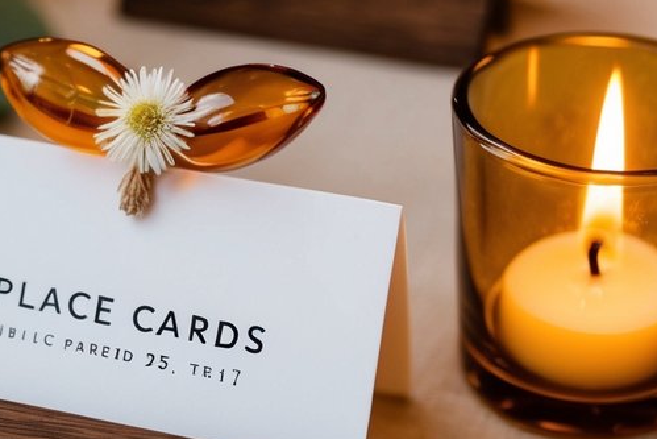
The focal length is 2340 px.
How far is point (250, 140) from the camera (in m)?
0.41
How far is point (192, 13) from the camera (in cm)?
58.8
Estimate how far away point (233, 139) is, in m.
0.41
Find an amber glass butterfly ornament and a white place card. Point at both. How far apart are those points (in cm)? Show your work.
Amber glass butterfly ornament: pixel (153, 110), depth ≈ 40.9 cm
White place card: pixel (146, 302), depth ≈ 42.3 cm
Difference across the image ≈ 3.4 cm
Depth difference = 42.3 - 40.9 = 1.4 cm
Distance = √(difference across the image² + depth difference²) = √(3.4² + 1.4²) = 3.7 cm
